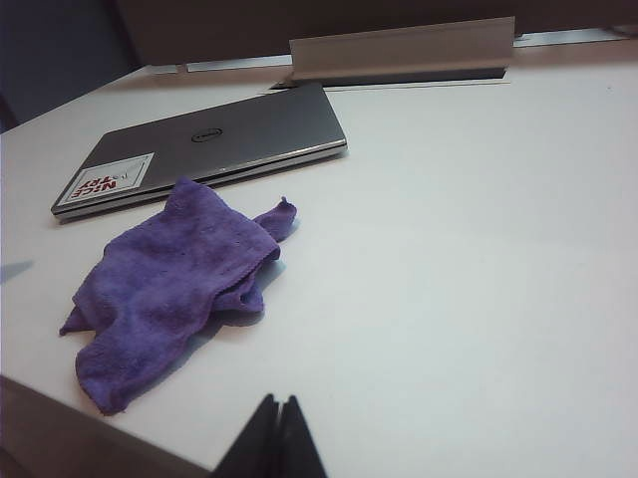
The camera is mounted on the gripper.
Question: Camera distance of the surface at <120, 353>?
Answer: 11.0 in

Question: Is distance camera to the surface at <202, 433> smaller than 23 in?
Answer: Yep

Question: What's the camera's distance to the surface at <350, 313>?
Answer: 11.7 in

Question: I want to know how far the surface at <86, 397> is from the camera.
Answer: 11.1 in

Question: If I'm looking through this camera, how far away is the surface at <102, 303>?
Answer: 12.4 in

